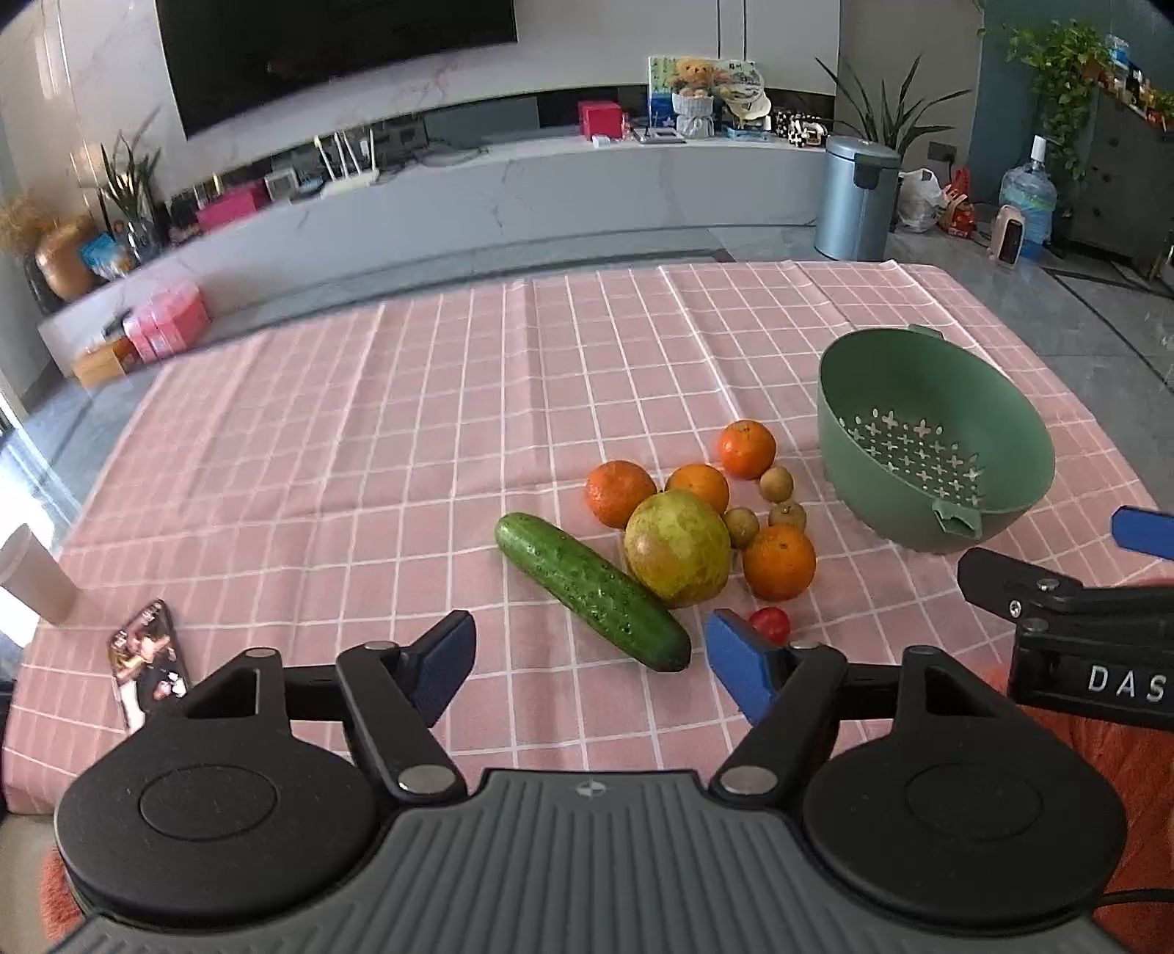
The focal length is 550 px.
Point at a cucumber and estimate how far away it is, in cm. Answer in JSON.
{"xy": [613, 604], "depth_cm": 29.8}
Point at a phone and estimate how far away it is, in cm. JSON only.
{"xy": [148, 667], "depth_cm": 29.7}
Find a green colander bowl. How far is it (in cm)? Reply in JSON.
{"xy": [935, 448], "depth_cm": 40.8}
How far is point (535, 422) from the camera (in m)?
0.454
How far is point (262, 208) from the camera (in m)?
1.533
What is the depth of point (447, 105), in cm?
153.3
